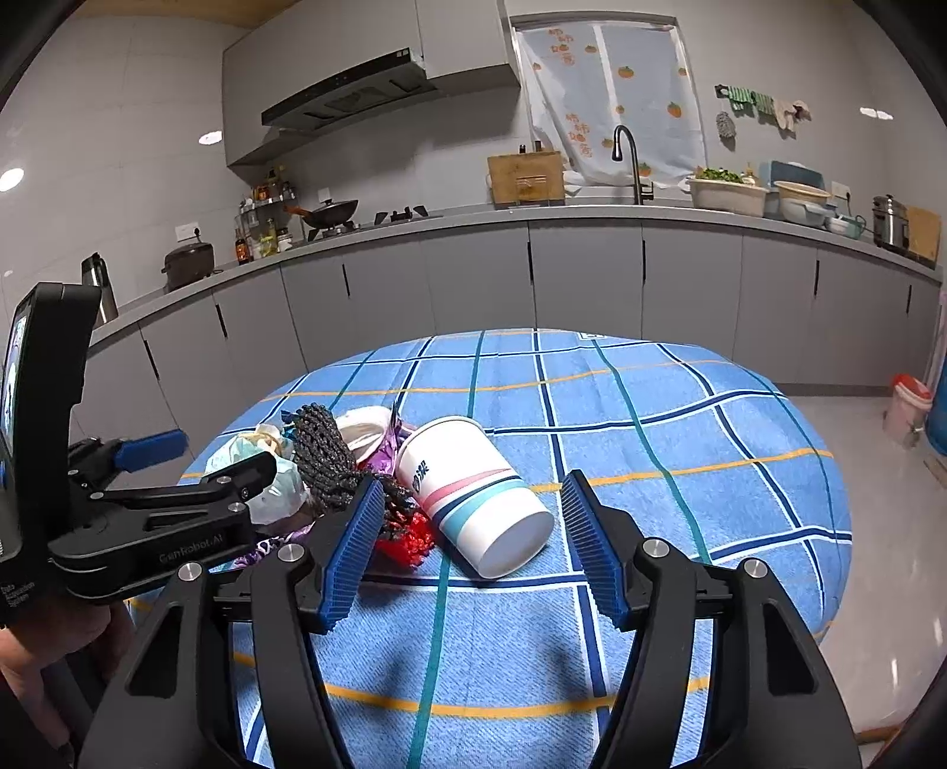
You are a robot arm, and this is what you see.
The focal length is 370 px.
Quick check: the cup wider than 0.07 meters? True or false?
false
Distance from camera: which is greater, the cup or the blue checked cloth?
cup
